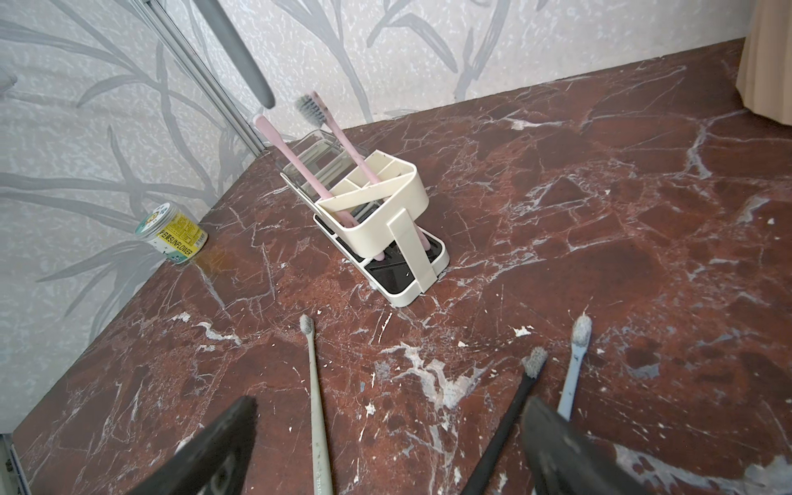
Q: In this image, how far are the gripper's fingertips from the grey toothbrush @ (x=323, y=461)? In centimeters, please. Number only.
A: 17.7
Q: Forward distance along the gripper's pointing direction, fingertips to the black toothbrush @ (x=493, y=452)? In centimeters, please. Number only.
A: 5.0
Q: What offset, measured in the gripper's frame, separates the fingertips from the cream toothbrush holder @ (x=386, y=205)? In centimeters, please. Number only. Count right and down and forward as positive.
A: -0.2, -1.9, 14.7
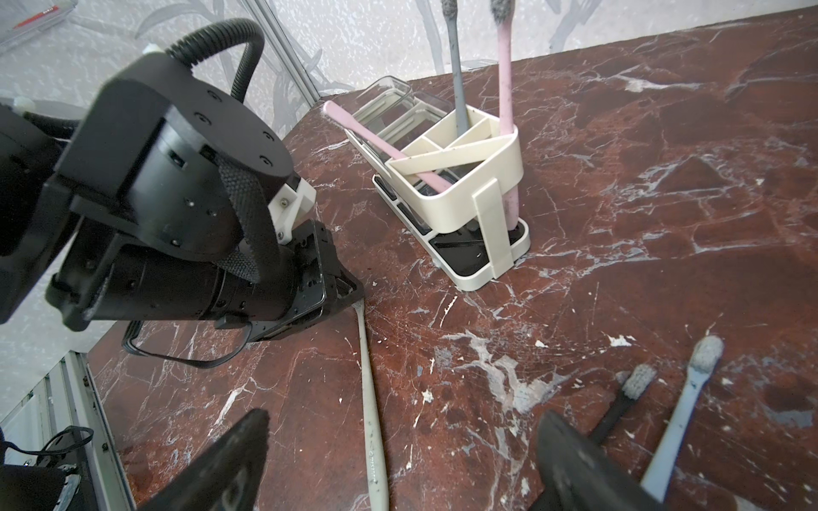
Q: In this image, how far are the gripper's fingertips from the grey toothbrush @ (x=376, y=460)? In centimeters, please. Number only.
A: 15.0
